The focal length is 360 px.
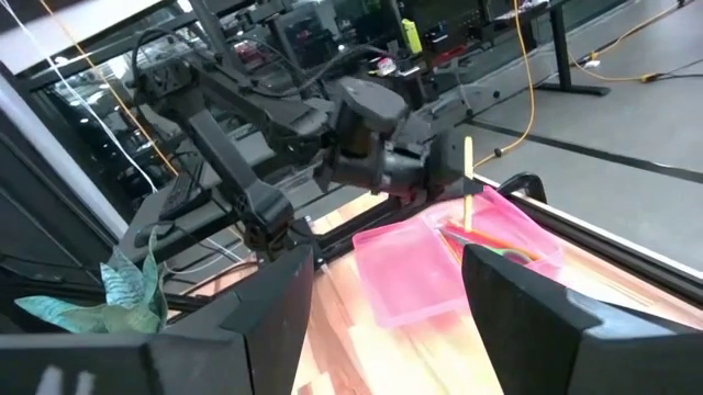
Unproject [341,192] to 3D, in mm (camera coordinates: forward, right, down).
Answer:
(2872, -138, -41)

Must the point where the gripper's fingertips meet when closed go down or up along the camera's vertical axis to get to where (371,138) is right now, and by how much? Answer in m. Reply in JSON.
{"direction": "up", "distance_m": 0.087}

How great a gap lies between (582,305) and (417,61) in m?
2.496

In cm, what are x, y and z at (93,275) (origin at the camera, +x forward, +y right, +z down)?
(58.3, -43.8, 13.0)

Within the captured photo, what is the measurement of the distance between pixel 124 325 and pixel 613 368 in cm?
52.5

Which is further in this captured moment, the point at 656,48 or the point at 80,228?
the point at 656,48

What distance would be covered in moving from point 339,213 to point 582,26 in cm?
474.3

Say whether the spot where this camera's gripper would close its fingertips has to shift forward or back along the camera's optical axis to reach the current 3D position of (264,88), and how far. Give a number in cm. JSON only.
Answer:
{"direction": "forward", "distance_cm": 37.1}

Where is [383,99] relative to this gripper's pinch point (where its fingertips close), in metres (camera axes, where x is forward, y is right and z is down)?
(0.295, 0.019, -0.130)

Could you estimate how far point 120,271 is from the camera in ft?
1.644

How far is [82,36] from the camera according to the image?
290.2 centimetres

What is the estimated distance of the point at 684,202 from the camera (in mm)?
1561

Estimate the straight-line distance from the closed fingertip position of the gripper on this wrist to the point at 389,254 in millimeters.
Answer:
517

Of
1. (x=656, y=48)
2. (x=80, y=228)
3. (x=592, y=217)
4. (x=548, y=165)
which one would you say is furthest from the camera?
(x=656, y=48)

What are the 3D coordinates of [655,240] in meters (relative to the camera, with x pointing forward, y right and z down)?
(1.452, 1.223, 0.178)

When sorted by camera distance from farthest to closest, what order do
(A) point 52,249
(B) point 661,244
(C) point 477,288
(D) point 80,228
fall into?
(D) point 80,228 > (A) point 52,249 > (B) point 661,244 > (C) point 477,288

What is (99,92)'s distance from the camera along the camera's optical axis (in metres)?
3.169

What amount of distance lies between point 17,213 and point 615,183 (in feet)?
11.841

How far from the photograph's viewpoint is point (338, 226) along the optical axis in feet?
2.396

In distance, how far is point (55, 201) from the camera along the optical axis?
2.626 meters

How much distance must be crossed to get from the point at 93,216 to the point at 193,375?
3571 millimetres

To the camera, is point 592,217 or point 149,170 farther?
point 149,170

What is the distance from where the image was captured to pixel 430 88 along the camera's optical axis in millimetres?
3814

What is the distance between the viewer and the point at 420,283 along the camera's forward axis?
52.9 centimetres

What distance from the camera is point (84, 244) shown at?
267.4 centimetres

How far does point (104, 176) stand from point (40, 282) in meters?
3.366

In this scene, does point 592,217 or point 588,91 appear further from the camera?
point 588,91
